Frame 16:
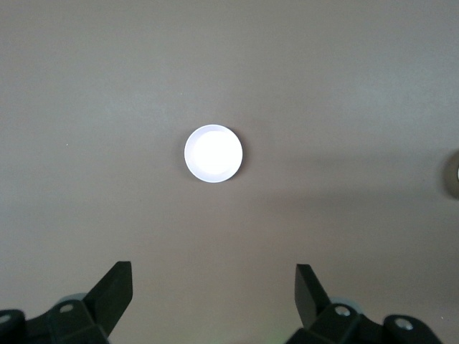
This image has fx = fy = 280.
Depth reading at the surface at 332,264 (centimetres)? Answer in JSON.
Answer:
{"answer_cm": 64.3}
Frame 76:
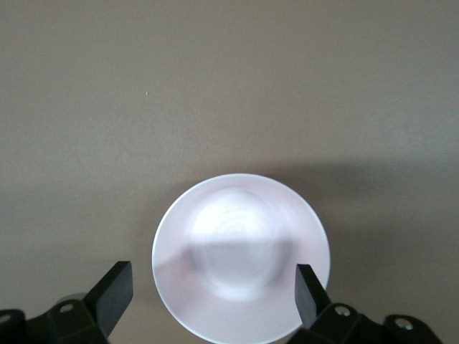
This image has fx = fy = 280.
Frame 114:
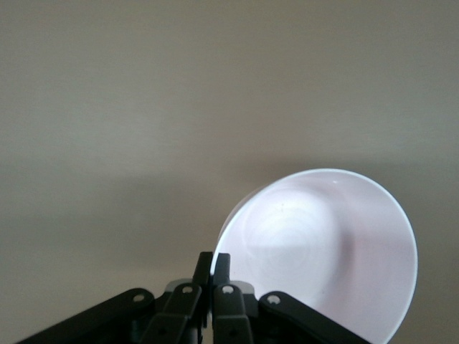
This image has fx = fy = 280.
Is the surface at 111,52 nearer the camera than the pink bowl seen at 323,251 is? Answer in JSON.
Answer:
{"answer": false}
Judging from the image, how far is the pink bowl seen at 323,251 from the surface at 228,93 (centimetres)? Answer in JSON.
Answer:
{"answer_cm": 23.5}
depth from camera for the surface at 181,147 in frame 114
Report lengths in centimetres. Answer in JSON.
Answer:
{"answer_cm": 35.3}
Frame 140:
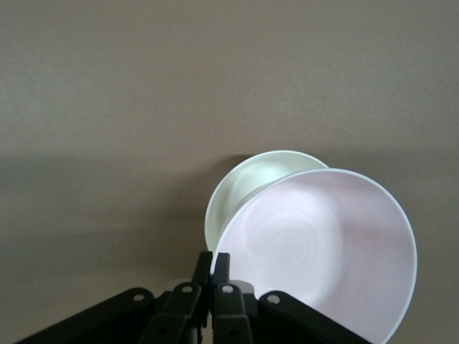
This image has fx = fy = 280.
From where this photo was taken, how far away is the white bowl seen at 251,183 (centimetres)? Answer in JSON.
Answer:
{"answer_cm": 23.5}
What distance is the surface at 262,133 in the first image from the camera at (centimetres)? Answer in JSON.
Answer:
{"answer_cm": 60.5}
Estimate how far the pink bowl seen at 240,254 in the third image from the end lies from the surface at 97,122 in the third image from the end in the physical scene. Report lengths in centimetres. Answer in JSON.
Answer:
{"answer_cm": 16.2}
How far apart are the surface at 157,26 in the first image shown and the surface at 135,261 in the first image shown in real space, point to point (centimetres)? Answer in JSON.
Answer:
{"answer_cm": 53.2}
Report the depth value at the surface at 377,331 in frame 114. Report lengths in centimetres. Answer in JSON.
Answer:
{"answer_cm": 14.9}
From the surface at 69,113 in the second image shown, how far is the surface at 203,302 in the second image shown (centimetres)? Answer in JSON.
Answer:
{"answer_cm": 18.9}
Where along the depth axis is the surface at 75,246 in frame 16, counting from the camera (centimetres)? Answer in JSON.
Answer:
{"answer_cm": 66.3}
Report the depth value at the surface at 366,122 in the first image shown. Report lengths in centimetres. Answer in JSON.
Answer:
{"answer_cm": 59.1}
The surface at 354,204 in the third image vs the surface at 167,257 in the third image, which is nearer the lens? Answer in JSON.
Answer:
{"answer": "surface at 354,204 in the third image"}
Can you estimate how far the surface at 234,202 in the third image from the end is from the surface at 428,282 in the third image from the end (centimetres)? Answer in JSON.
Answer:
{"answer_cm": 17.6}
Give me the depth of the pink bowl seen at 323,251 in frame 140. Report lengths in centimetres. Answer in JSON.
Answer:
{"answer_cm": 17.5}
